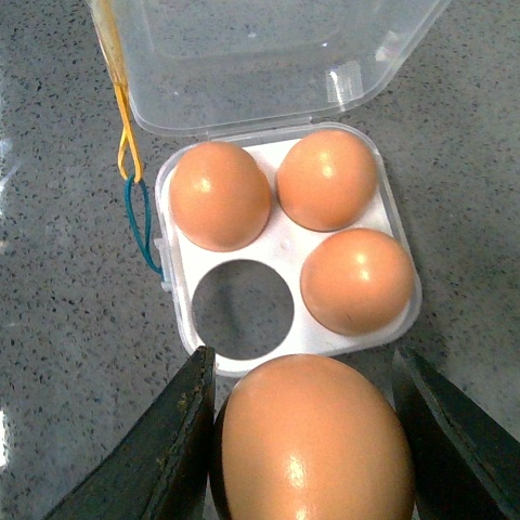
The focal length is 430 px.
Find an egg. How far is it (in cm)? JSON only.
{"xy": [313, 446], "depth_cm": 7.6}
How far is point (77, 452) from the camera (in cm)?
18.1
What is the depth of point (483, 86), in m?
0.25
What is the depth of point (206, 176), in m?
0.16
